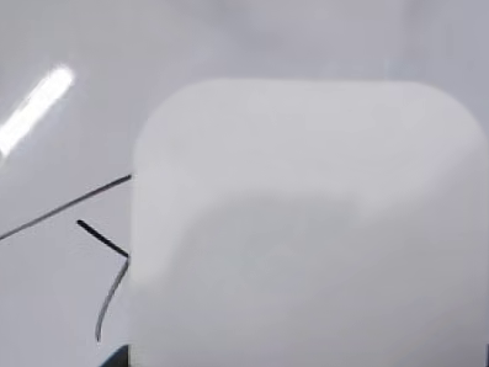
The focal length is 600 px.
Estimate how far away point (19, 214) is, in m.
0.244
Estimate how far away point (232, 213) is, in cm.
10.0
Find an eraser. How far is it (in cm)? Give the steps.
Location: (312, 264)
Edge pixels: (131, 324), (486, 329)
Size in pixels = √((486 − 131)² + (329 − 324)²) = 355 px
Actual size ≈ 6.0 cm
Depth = focal length × actual size / size in pixels = 600 × 6.0 / 355 = 10.1 cm
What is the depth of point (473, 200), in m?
0.100
